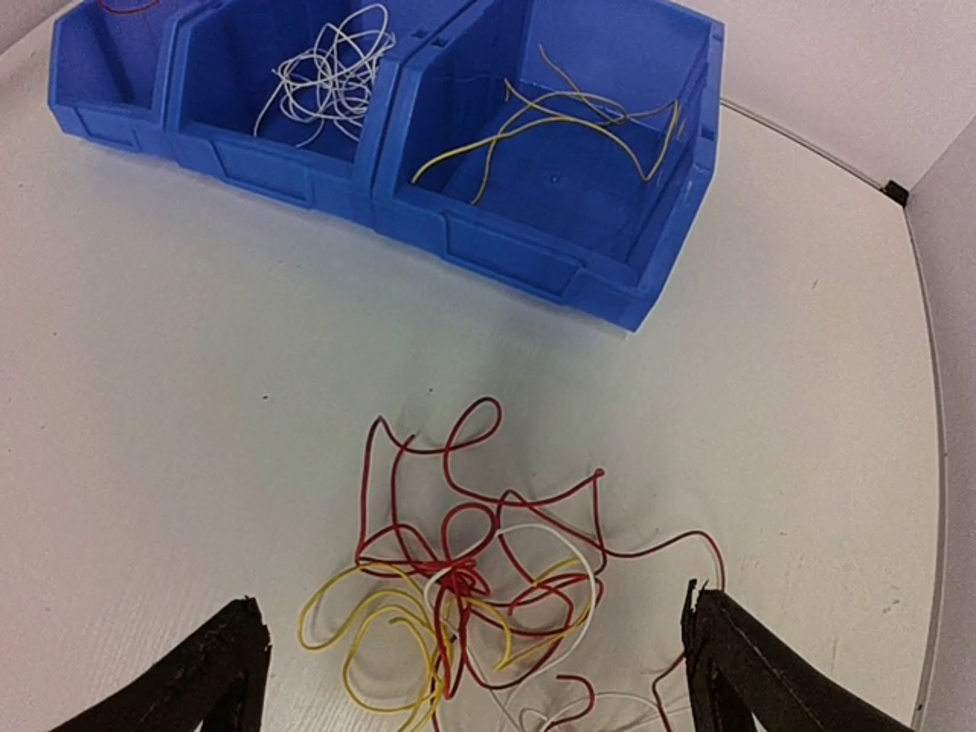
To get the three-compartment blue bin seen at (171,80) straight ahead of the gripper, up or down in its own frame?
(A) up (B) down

(A)

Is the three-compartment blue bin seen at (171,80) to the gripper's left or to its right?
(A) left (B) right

(A)

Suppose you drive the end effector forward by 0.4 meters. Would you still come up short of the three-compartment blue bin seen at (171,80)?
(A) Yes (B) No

(B)

